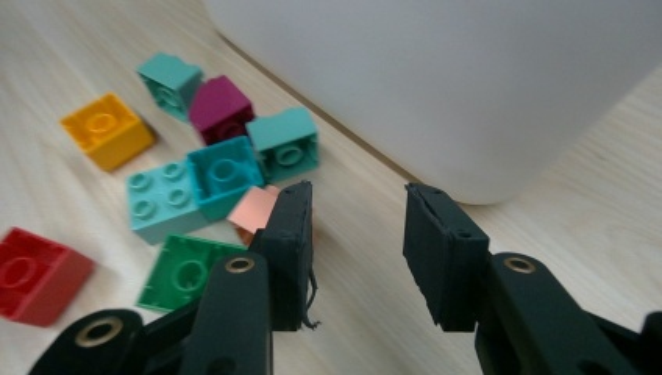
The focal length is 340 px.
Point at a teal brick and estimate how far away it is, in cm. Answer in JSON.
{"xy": [281, 133], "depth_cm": 16.6}
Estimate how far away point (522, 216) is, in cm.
17.8
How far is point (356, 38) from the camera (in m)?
0.137
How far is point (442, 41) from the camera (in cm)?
11.0
